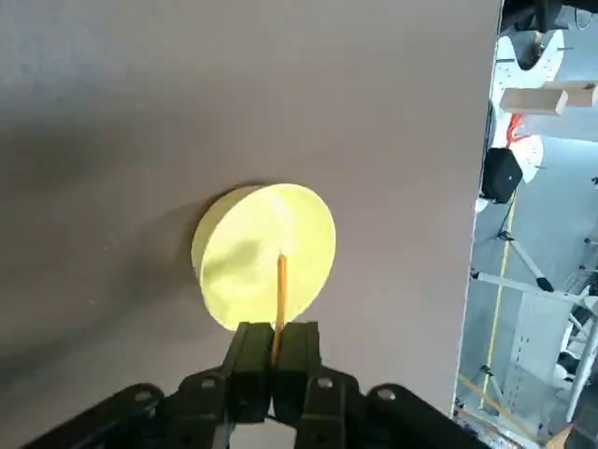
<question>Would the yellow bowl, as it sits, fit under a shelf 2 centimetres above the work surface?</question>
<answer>No.</answer>
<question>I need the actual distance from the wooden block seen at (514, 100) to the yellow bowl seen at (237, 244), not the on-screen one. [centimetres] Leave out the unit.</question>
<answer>192.1</answer>
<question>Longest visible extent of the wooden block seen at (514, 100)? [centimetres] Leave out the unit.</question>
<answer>28.5</answer>
